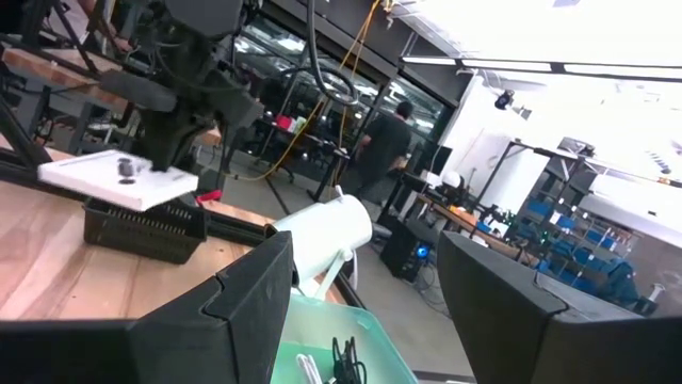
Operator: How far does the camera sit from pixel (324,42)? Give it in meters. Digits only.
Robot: 4.323
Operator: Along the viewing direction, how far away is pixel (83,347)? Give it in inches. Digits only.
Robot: 1.3
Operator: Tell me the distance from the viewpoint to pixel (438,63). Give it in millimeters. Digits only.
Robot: 4547
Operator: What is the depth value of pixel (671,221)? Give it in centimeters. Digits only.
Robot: 385.7
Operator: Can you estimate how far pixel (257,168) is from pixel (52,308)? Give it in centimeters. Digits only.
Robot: 398.5
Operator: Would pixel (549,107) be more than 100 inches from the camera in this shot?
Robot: Yes
